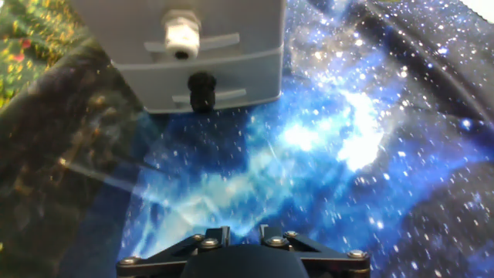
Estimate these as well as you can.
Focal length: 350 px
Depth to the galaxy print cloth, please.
39.6 cm
